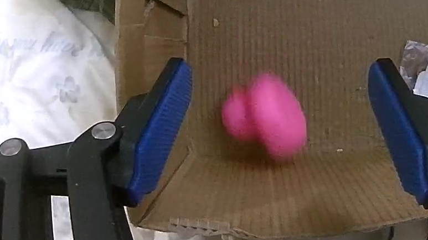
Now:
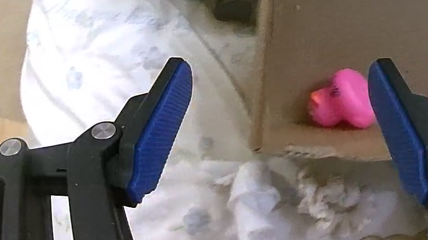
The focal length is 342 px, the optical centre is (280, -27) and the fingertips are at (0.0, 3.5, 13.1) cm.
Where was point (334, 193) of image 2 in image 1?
out of view
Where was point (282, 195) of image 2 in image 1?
out of view
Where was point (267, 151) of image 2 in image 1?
[155, 220]
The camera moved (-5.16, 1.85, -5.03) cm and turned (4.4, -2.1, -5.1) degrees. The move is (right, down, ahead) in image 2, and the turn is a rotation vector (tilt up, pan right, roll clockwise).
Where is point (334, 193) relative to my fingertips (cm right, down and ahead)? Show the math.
Match in image 1: out of view, so can't triangulate
Depth by eye ≈ 18.3 cm
Right of the camera ≈ 3.5 cm
Down from the camera ≈ 14.0 cm
From the fingertips = (right, down, depth) - fingertips = (3.5, 14.0, 18.3) - (0.0, 3.5, 13.1) = (3.5, 10.5, 5.2) cm
If I closed now, would that point be between the fingertips? no
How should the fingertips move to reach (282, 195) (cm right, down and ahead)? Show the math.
Match in image 1: out of view, so can't triangulate
Depth by eye ≈ 20.3 cm
Right of the camera ≈ 0.1 cm
Down from the camera ≈ 15.6 cm
From the fingertips = (right, down, depth) - fingertips = (0.1, 15.6, 20.3) - (0.0, 3.5, 13.1) = (0.1, 12.1, 7.2) cm
If I closed now, would that point be between the fingertips? no
